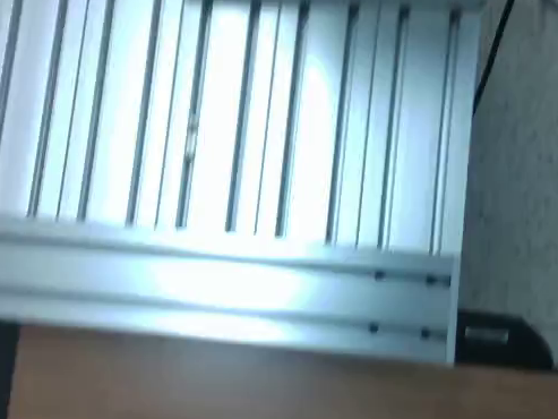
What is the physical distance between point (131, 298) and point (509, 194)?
2.992ft

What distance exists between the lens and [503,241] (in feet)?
3.831

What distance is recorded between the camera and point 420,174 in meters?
0.403

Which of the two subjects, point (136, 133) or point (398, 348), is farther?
point (136, 133)

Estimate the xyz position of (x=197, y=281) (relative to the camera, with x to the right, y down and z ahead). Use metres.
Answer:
(-0.048, 0.042, 0.405)

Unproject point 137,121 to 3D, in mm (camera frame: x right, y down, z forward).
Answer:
(-87, -54, 427)

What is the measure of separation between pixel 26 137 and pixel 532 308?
3.079 ft

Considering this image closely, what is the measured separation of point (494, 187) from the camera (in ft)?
3.883

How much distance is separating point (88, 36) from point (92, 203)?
0.347 feet

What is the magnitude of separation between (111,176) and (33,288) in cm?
8.1

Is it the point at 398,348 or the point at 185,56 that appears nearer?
the point at 398,348

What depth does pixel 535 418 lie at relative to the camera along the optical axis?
0.430 metres

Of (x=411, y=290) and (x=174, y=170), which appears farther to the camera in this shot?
(x=174, y=170)

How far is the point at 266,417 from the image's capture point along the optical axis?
0.447m

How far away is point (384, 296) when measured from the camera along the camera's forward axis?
39.4cm

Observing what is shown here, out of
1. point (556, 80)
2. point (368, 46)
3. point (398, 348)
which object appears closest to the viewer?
point (398, 348)

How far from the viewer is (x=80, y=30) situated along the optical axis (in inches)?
17.43

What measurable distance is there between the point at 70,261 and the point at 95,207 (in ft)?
0.114

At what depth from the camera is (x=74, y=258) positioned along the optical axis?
0.416m

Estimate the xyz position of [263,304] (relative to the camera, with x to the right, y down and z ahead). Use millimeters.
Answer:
(-9, 55, 400)

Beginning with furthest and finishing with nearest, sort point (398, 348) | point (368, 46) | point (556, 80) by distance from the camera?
point (556, 80), point (368, 46), point (398, 348)

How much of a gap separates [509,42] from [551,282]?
0.425 m

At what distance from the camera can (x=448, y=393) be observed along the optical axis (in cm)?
43.8
